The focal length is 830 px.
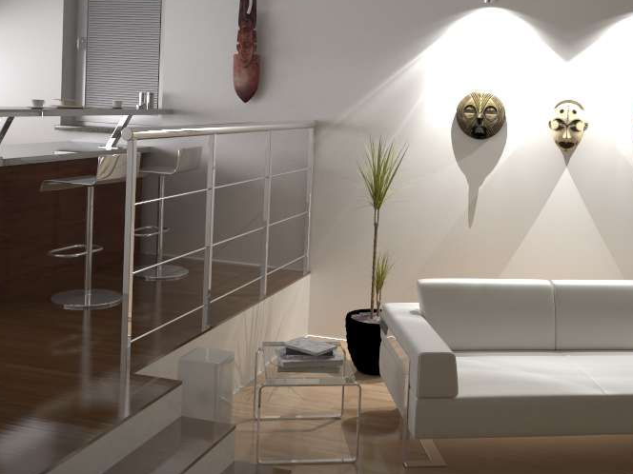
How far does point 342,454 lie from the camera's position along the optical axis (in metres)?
4.04

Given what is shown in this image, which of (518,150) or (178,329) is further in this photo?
(518,150)

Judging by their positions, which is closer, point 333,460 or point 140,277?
point 333,460

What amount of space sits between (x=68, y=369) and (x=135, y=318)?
840mm

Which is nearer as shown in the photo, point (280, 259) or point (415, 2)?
point (415, 2)

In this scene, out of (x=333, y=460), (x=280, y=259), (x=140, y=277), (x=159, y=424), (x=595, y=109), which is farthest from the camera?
(x=280, y=259)

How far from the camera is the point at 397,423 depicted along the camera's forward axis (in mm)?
4422

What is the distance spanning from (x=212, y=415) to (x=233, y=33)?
295cm

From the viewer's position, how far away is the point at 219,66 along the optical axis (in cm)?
585

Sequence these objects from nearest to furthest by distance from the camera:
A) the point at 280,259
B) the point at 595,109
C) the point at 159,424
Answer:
the point at 159,424, the point at 595,109, the point at 280,259

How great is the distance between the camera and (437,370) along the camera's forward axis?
145 inches

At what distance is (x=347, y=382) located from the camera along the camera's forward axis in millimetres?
3881

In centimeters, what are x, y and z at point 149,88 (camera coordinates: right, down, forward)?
(-124, -111, 621)

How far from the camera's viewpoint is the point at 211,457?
11.0ft

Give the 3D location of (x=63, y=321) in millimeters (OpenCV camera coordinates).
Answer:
(-1291, 421, 4445)

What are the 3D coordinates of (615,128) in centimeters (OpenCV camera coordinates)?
(185, -67, 503)

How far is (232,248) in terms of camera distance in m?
6.02

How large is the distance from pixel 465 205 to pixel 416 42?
44.1 inches

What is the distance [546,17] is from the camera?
506 centimetres

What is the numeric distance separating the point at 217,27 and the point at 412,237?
201 centimetres

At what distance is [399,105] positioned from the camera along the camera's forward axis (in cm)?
546

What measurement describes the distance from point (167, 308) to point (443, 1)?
102 inches

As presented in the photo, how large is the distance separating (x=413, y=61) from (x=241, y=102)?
1259 mm
